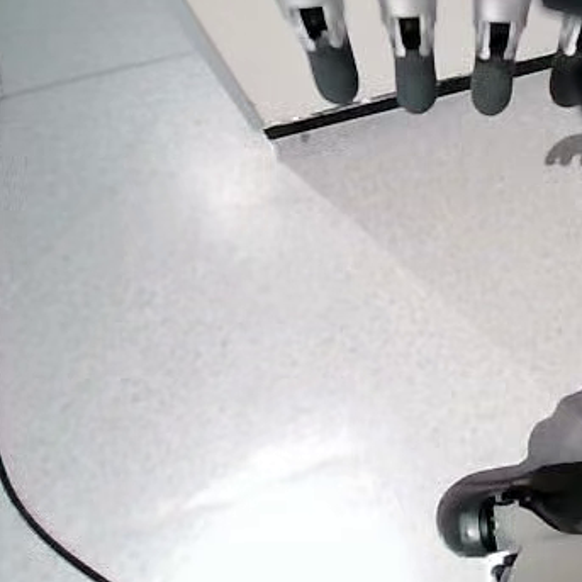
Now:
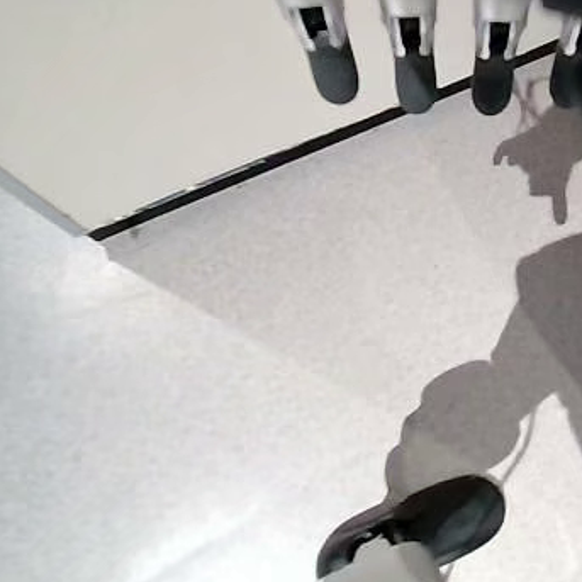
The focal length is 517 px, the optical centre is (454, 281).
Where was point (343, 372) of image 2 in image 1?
[489, 319]
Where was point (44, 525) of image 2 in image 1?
[186, 401]
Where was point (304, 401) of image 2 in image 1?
[445, 339]
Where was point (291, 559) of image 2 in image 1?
[411, 497]
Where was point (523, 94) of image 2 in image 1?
out of view
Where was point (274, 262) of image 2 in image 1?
[433, 191]
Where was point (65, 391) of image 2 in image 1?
[221, 278]
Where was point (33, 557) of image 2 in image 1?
[171, 430]
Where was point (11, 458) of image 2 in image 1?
[164, 331]
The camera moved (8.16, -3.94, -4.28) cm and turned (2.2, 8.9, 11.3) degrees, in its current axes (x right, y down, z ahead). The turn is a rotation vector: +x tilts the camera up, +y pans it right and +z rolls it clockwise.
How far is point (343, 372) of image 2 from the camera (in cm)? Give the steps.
Match in image 1: (489, 319)
Lens distortion: small
With the camera's turn undone = (489, 319) rotated by (-2.2, -8.9, -11.3) degrees = (418, 339)
Shift in x = 418 - 343 = 75 px
Pixels from centre = 418 - 454 = -36 px
Depth = (focal length * move right - pixels from centre * move ahead) / shift = (517 * 8.16 - (-36) * (-4.28)) / 75 = (4218.72 - 154.08) / 75 = 4064.64 / 75 = 54.2 cm
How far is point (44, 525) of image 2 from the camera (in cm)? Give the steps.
Match in image 1: (186, 401)
Lens distortion: too large to triangulate
Depth: about 47.1 cm
